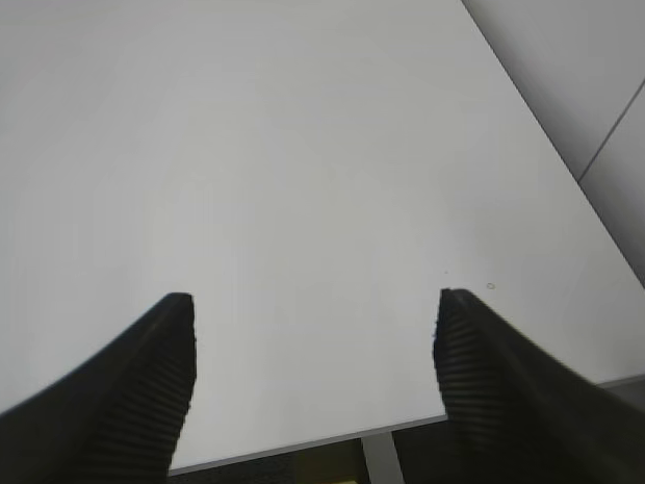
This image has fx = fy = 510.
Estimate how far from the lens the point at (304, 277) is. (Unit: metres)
0.390m
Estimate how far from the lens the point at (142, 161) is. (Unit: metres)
0.442m
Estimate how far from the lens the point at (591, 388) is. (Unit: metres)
0.081m
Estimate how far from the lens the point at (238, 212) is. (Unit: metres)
0.420m
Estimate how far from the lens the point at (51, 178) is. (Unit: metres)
0.425m
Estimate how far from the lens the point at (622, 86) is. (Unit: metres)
0.418m
